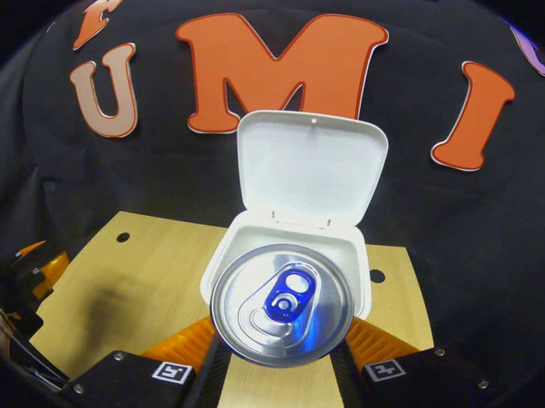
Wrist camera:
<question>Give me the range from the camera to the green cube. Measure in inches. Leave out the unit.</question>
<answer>green cube not visible</answer>
<question>How far is pixel (201, 100) from where the picture was taken? Measure in inches. Leave out the unit.</question>
<answer>11.5</answer>
